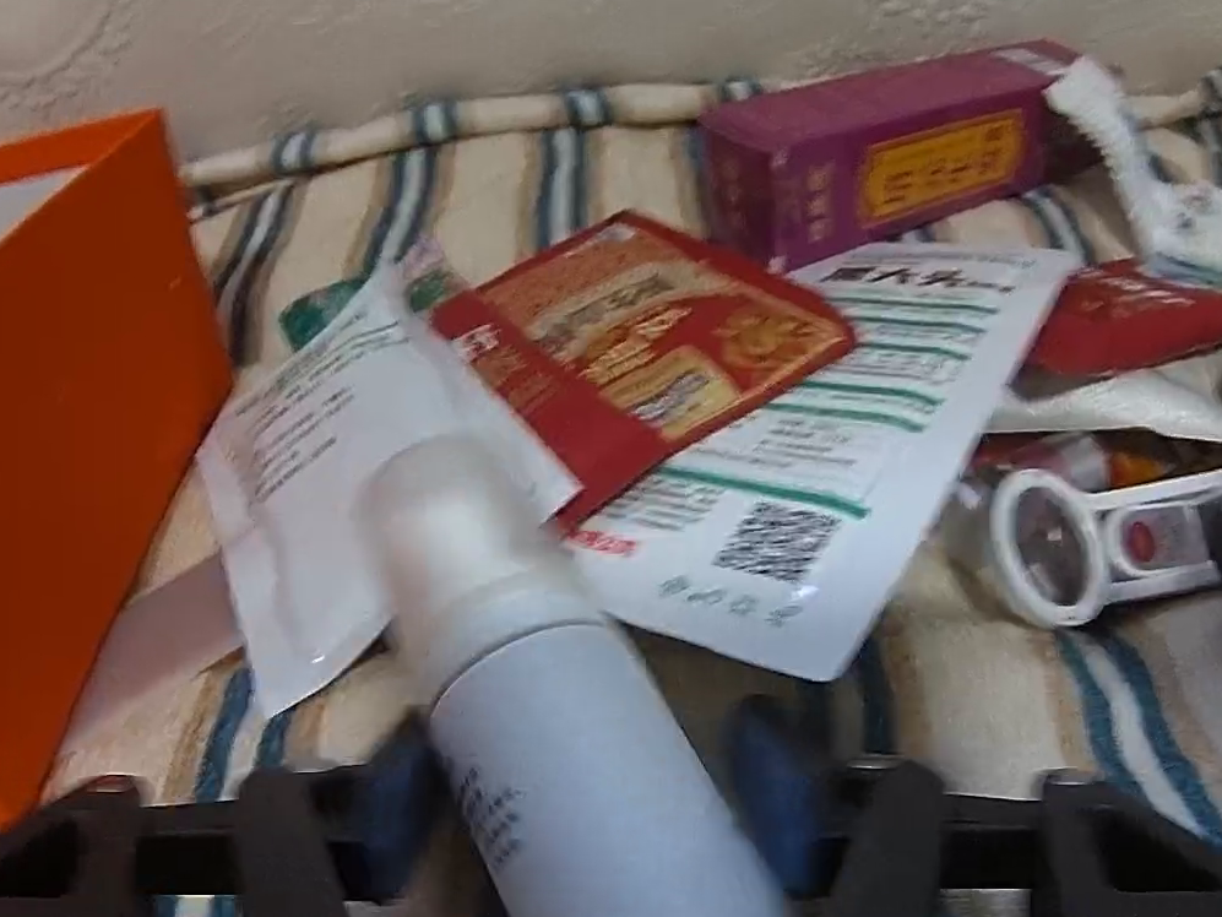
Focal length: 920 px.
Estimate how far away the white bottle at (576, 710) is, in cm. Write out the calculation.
True span ≈ 3.2 cm
Edge pixels: (452, 787), (647, 668)
Span in pixels = √((647 − 452)² + (787 − 668)²) = 228 px
Distance from the camera = focal length × true span / span in pixels = 920 × 3.2 / 228 = 12.9 cm
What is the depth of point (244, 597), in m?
0.201
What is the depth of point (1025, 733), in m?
0.159
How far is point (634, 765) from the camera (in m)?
0.113
